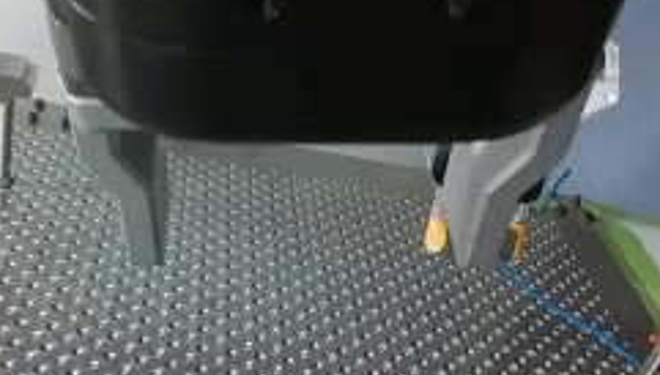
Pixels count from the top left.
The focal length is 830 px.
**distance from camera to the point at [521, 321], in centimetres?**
around 68.0 centimetres

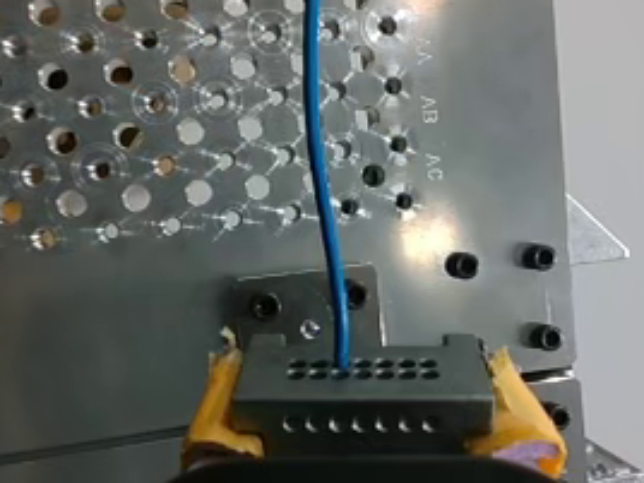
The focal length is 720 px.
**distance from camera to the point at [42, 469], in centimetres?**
around 23.9 centimetres

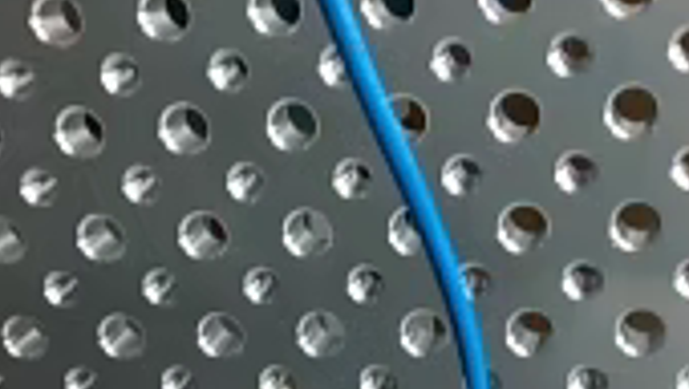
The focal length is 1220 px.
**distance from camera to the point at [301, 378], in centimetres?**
around 23.5 centimetres

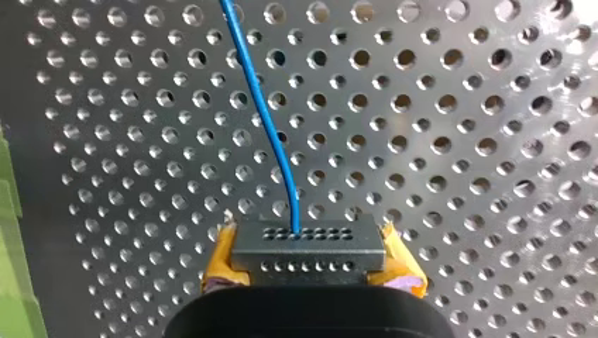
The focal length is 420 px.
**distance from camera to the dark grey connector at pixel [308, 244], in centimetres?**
around 11.6 centimetres

